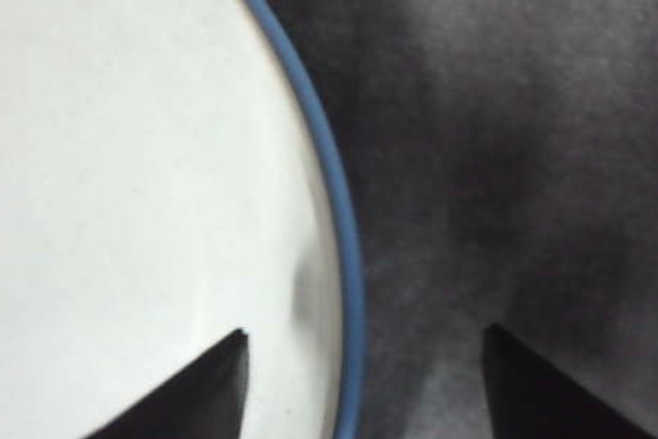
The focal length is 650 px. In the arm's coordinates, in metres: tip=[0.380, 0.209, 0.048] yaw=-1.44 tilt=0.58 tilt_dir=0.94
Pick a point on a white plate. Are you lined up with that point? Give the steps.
White plate: at (79, 182)
Spot straight below the gripper: (368, 349)
Error right in the image ≈ -0.072 m
Error up in the image ≈ 0.032 m
Image right, in the arm's axes = (cos(yaw), sin(yaw)) = (cos(-1.44), sin(-1.44)) = (0.130, -0.991)
Image up, in the arm's axes = (-sin(yaw), cos(yaw)) = (0.991, 0.130)
Move = error right × image right + error up × image up = -0.072 × (0.130, -0.991) + 0.032 × (0.991, 0.130) = (0.022, 0.076) m
Target = tip + move = (0.380, 0.209) + (0.022, 0.076) = (0.402, 0.285) m
Distance to move = √(0.022² + 0.076²) = 0.079 m
Lined up (within 0.02 m)? 0.079 ≥ 0.02, so no
